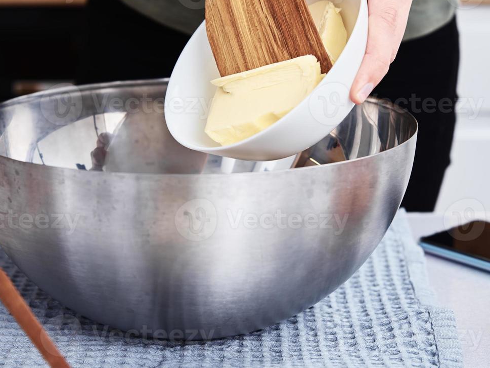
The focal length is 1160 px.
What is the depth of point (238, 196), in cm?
69.3
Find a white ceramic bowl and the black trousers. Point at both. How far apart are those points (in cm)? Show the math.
White ceramic bowl: pixel (302, 116), depth ≈ 74.9 cm
Black trousers: pixel (402, 84), depth ≈ 111.6 cm
Difference in the image plane ≈ 12.3 cm
Depth difference = 111.6 − 74.9 = 36.7 cm
Total distance = √(difference in the image plane² + depth difference²) = √(12.3² + 36.7²) = 38.7 cm
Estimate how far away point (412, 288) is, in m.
0.820
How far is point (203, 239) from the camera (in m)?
0.703
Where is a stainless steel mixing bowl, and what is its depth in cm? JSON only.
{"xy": [180, 210], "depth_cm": 69.5}
